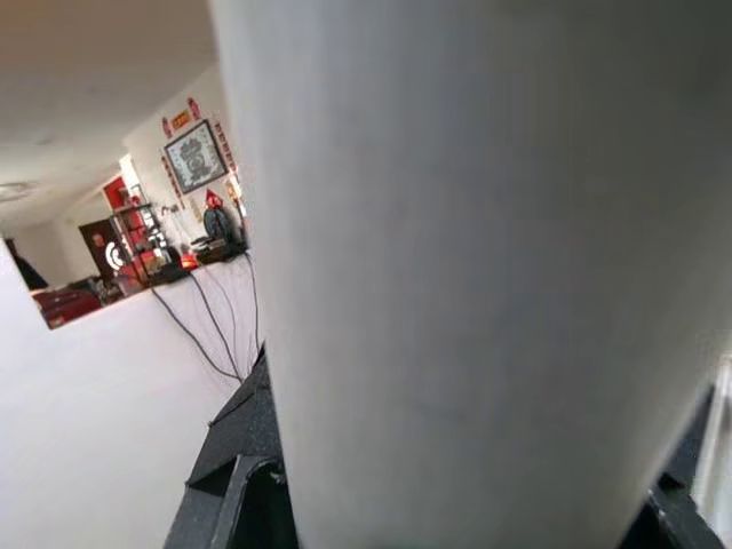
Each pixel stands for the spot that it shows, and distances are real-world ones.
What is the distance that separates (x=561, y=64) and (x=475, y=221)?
1.5cm

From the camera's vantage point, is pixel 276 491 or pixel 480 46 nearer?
pixel 480 46

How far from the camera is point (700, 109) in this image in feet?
0.139

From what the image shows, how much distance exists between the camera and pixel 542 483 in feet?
0.186

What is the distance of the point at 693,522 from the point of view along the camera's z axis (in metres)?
0.060

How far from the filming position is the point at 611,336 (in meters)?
0.048

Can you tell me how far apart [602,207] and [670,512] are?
0.045 m

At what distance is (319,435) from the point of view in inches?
2.37

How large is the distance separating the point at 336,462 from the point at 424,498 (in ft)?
0.040

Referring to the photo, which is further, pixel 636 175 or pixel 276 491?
pixel 276 491

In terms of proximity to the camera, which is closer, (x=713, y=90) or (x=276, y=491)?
(x=713, y=90)

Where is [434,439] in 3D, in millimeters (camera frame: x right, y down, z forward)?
(8, 20, 54)

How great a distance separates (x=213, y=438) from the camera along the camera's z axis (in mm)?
72

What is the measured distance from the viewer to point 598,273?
4.6 cm

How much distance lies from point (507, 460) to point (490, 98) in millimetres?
41

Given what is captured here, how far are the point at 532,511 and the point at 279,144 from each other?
2.14 inches

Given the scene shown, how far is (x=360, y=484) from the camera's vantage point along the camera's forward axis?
0.060m

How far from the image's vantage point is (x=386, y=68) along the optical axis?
0.137ft

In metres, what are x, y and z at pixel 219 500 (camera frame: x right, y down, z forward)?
(-0.020, 0.031, 0.063)

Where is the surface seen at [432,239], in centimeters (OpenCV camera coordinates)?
(0.6, -0.3, 4.5)
